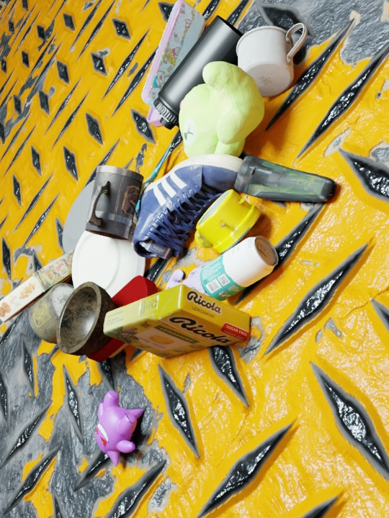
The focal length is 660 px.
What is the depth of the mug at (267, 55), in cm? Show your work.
Edge pixels: (271, 25), (271, 97)
Physical size across the view ≈ 10.6 cm
Size in the image = 97 − 25 = 72 px
Distance = focal length × physical size ÷ size in the image = 660 × 10.6 ÷ 72 = 97.2 cm
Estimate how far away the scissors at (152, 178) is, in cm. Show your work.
Edge pixels: (170, 146), (135, 207)
Physical size across the view ≈ 12.7 cm
Size in the image = √((170 − 135)² + (207 − 146)²) = 70 px
Distance = focal length × physical size ÷ size in the image = 660 × 12.7 ÷ 70 = 119.7 cm
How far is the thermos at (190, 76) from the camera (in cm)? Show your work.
Edge pixels: (235, 27), (162, 124)
Physical size across the view ≈ 20.7 cm
Size in the image = √((235 − 162)² + (124 − 27)²) = 121 px
Distance = focal length × physical size ÷ size in the image = 660 × 20.7 ÷ 121 = 112.9 cm
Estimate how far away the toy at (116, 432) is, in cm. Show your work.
Edge pixels: (110, 390), (115, 465)
Physical size across the view ≈ 11.1 cm
Size in the image = √((115 − 110)² + (465 − 390)²) = 75 px
Distance = focal length × physical size ÷ size in the image = 660 × 11.1 ÷ 75 = 97.7 cm
